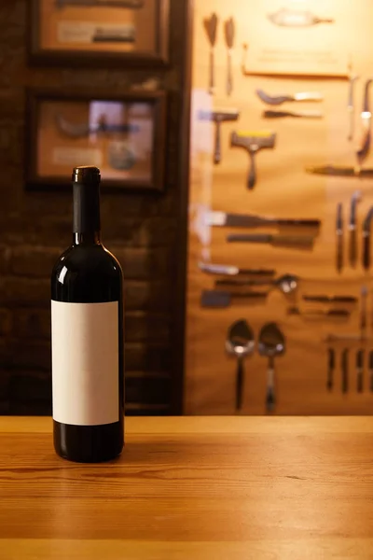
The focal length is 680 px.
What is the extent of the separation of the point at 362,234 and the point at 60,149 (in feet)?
3.34

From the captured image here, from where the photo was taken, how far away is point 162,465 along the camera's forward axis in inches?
32.7

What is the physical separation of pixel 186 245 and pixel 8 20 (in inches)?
36.1

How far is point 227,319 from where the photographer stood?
219cm

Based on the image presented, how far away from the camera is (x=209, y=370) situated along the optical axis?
2197mm

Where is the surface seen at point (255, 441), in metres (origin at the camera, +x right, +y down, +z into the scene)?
(0.10, 0.22, 0.93)

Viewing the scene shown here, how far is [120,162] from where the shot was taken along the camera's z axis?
2.20 metres

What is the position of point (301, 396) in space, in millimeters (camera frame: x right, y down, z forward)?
(375, 378, 2199)

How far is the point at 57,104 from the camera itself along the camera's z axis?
217cm

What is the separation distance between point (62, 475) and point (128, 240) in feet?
4.73

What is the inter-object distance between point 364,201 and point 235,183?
0.42m

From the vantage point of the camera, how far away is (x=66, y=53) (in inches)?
84.2

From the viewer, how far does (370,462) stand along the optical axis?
85cm

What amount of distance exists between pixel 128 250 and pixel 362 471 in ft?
4.82

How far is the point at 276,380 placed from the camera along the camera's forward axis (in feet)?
7.22

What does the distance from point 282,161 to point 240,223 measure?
0.24m

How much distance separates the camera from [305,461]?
854 mm

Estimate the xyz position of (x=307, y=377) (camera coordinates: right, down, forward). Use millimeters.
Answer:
(393, 317, 2201)
